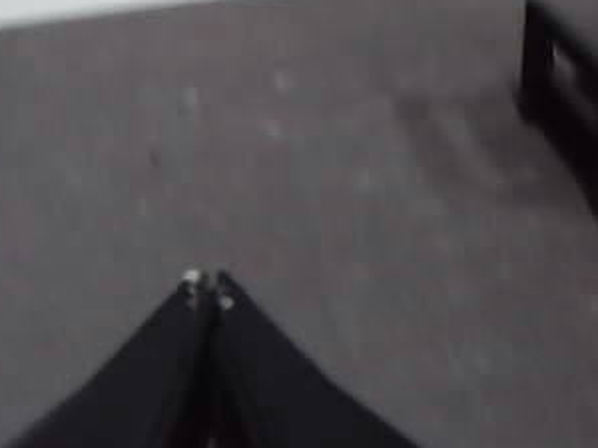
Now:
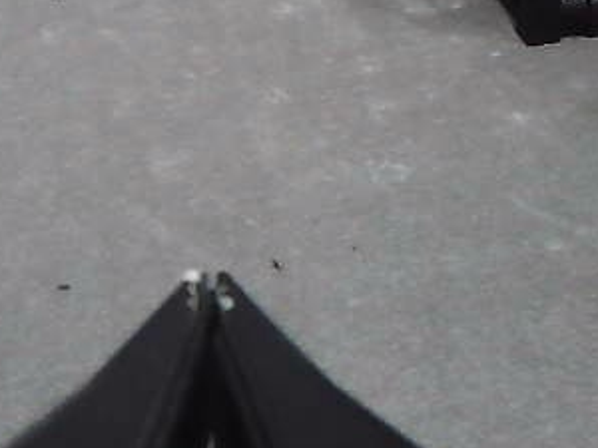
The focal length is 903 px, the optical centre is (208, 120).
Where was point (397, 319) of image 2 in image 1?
out of view
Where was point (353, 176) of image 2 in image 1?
[434, 367]
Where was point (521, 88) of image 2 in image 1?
[595, 272]
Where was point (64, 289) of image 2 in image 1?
out of view
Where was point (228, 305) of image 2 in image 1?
on the gripper
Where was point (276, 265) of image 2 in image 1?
out of view
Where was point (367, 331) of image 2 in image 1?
out of view
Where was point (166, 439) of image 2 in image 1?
on the gripper
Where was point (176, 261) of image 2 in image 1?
out of view
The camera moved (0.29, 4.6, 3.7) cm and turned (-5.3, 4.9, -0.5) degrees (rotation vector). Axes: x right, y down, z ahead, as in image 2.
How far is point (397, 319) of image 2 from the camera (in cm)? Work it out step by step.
Match in image 1: out of view, so can't triangulate
Depth ≈ 29.3 cm
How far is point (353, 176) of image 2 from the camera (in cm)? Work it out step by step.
Match in image 1: (434, 367)
Lens distortion: small
Without the rotation = (434, 367) rotated by (5.3, -4.9, 0.5) degrees = (348, 277)
Parallax in y = 277 - 176 = 101 px
Pixels from centre = 277 - 120 = 157 px
Depth = (focal length · move down - pixels from centre · move ahead) / parallax = (903 · 4.6 - 157 · 3.7) / 101 = (4153.8 - 580.9) / 101 = 3572.9 / 101 = 35.4 cm
